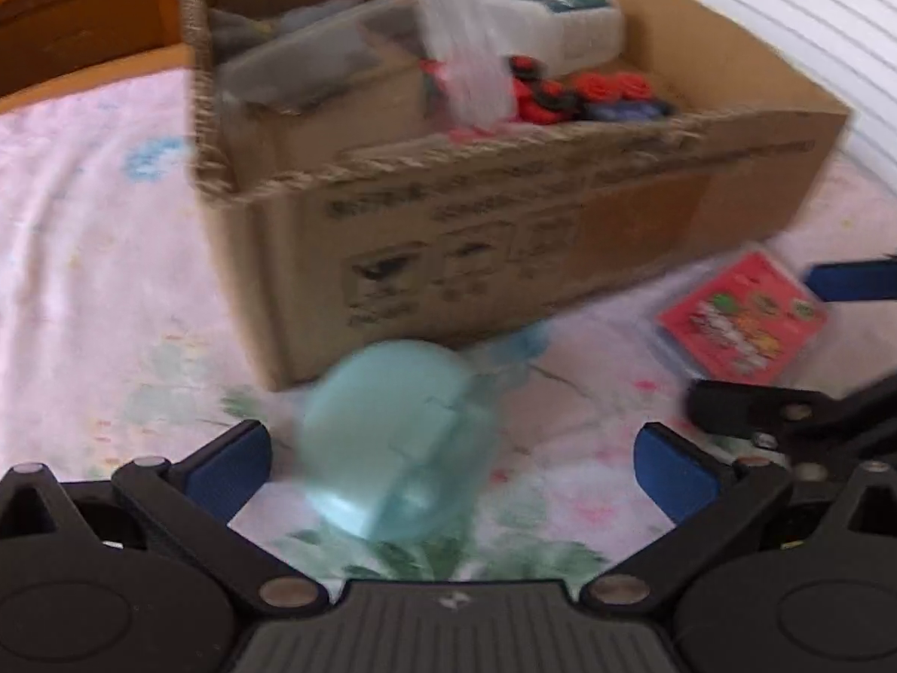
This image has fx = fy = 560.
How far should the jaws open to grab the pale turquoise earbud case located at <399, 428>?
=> Around 5.1 cm across.
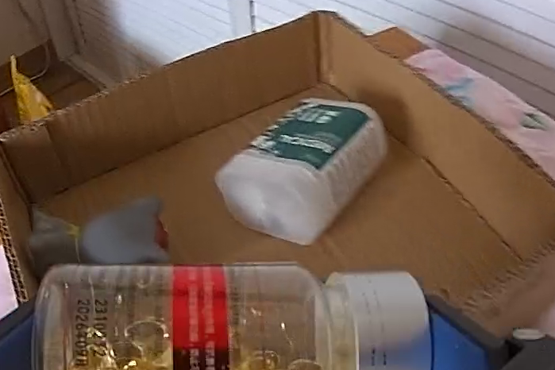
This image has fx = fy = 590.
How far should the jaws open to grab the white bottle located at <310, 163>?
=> Around 6.4 cm across.
